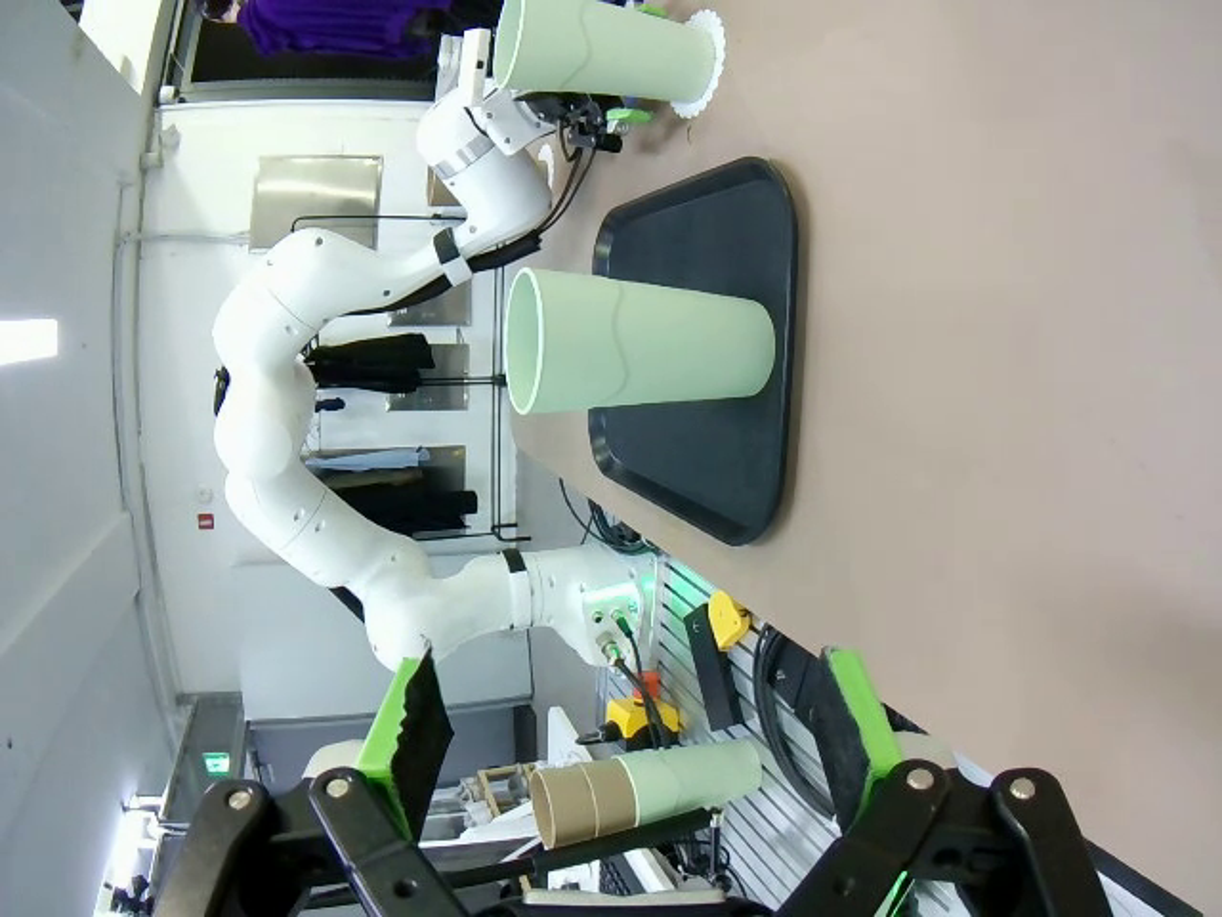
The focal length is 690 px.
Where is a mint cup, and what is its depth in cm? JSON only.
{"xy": [592, 342], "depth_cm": 37.4}
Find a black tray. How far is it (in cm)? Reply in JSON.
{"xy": [718, 230], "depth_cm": 48.3}
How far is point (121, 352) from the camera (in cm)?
317.5
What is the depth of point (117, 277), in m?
3.077
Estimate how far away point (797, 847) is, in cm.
65.4
